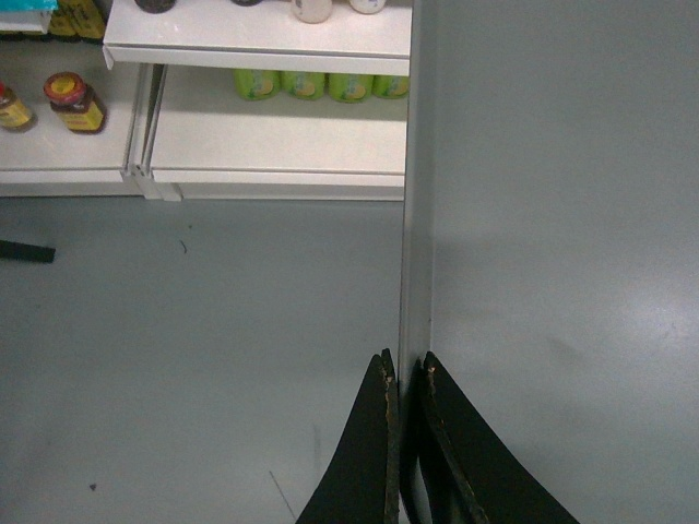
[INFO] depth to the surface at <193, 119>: 93 centimeters
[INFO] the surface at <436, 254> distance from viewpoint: 11 centimeters
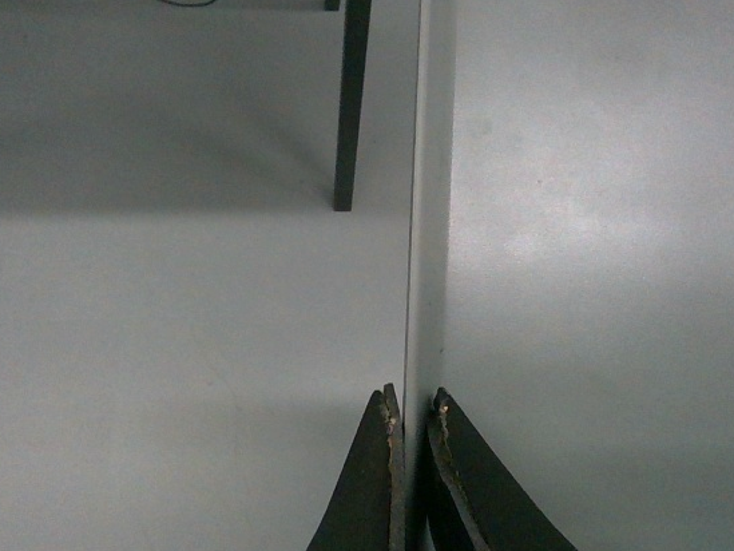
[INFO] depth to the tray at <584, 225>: 11 centimeters
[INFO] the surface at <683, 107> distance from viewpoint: 12 centimeters
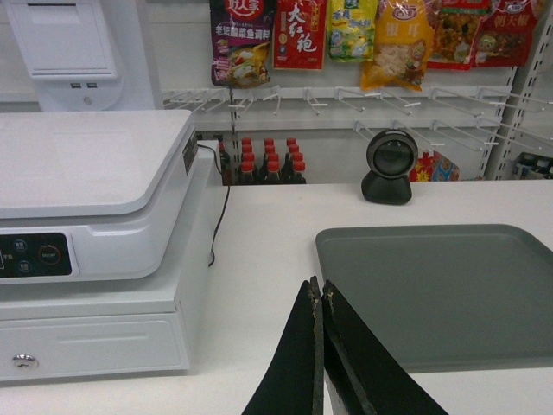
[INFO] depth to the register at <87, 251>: 27 centimeters
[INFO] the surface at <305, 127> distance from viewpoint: 110 centimeters
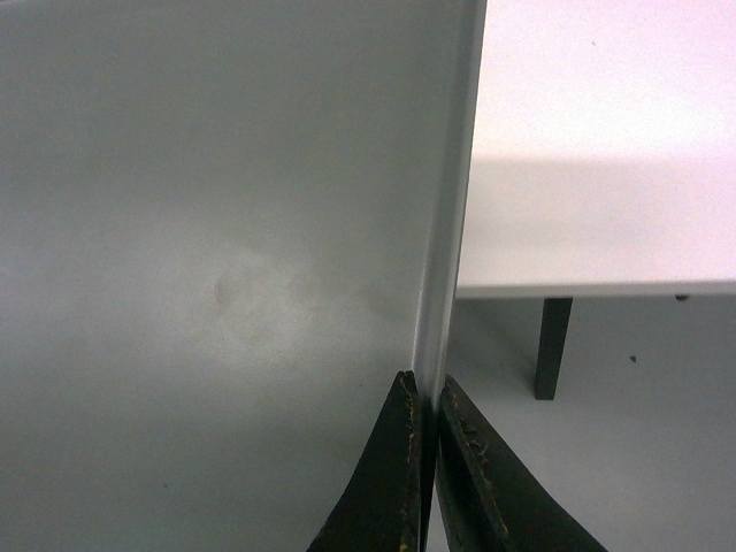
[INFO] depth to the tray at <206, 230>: 13 centimeters
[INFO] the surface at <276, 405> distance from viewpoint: 11 centimeters
